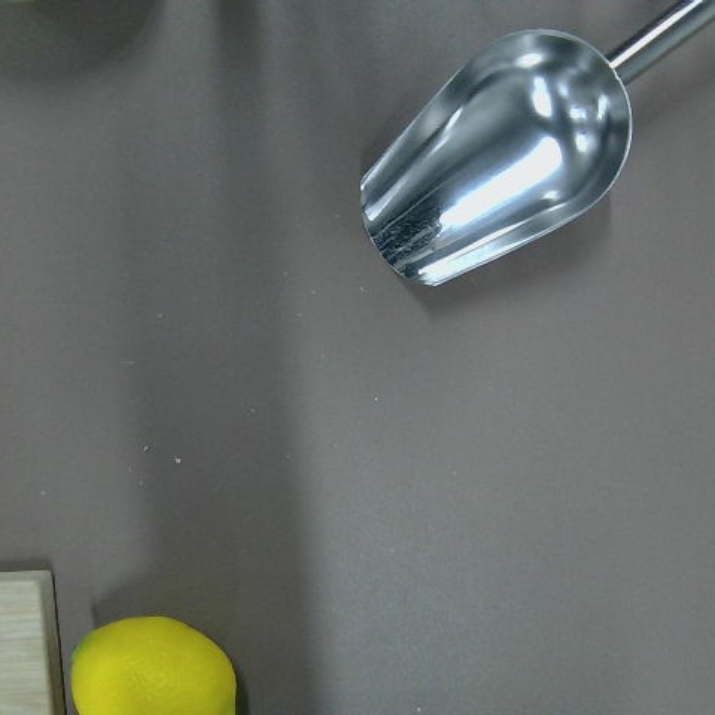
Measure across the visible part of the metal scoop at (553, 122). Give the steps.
Physical size: about 9.6 cm
Endpoints: (493, 45), (608, 191)
Apparent size = sqrt((608 - 493)^2 + (191 - 45)^2) = 186 px
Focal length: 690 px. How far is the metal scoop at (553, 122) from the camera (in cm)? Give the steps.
Depth = focal length * physical size / apparent size = 690 * 9.6 / 186 = 35.6 cm
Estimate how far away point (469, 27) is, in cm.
38.7
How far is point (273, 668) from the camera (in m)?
0.395
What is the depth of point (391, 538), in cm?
39.3
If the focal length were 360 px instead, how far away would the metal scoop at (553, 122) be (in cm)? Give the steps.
Depth = focal length * physical size / apparent size = 360 * 9.6 / 186 = 18.6 cm
